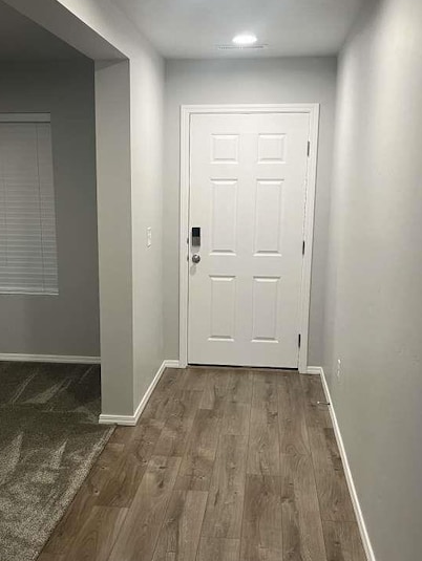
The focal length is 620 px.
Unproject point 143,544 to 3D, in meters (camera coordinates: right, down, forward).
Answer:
(-0.29, 1.13, 2.59)

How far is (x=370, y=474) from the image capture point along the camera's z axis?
2.57 metres

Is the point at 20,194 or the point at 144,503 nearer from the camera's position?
the point at 144,503

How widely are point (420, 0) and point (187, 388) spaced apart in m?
3.17

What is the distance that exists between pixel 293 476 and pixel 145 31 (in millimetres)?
2704

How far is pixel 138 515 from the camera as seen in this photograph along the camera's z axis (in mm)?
2812

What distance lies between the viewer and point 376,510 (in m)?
2.42

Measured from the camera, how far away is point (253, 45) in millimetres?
4193

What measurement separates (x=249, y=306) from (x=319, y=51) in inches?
76.3

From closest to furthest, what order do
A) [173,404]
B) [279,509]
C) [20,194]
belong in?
[279,509] → [173,404] → [20,194]

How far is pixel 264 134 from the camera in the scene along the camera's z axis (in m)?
4.78

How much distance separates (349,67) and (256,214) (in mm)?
1362

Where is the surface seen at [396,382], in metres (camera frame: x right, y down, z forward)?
(0.63, 0.35, 2.12)

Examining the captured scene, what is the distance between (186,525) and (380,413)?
3.36ft

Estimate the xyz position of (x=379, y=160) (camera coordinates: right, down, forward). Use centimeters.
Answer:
(70, -50, 265)

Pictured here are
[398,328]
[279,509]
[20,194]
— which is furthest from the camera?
[20,194]

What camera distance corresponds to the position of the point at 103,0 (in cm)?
293

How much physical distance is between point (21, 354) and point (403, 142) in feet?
12.9

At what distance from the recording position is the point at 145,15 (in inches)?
133

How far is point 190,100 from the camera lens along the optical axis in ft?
15.6

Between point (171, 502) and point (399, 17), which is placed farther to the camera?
point (171, 502)

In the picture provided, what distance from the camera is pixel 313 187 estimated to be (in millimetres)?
4789

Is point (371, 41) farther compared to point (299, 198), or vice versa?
point (299, 198)
